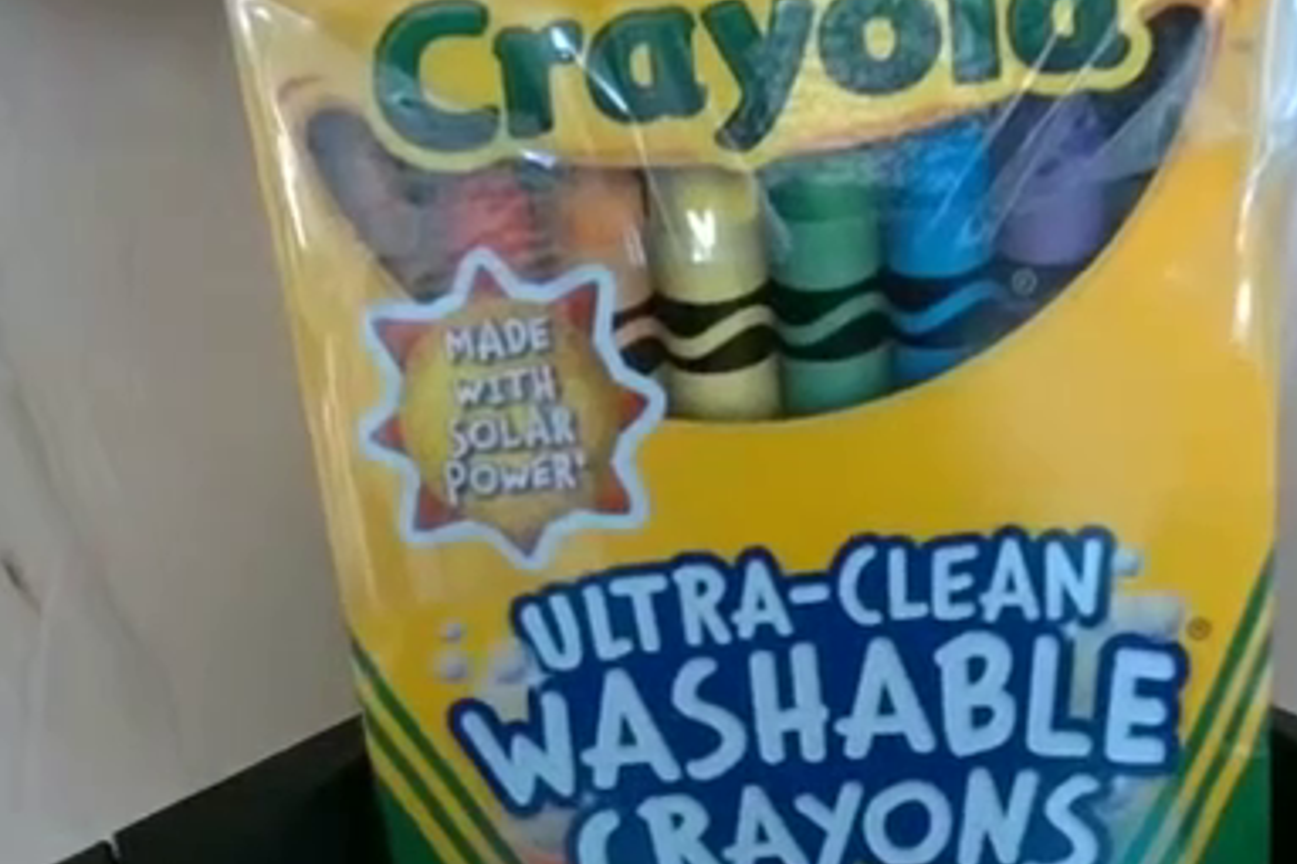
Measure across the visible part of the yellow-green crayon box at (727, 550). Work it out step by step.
Actual span ≈ 6.9 cm
Opposite edges: (336, 550), (1271, 550)
Apparent span = 1271 - 336 = 935 px
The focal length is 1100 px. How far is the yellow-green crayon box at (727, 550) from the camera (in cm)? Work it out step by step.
Depth = focal length × actual span / apparent span = 1100 × 6.9 / 935 = 8.1 cm
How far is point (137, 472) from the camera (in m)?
0.111
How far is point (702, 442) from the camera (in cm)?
7.9
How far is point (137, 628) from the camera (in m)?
0.115
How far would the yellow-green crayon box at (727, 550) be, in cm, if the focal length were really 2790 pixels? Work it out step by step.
Depth = focal length × actual span / apparent span = 2790 × 6.9 / 935 = 20.6 cm
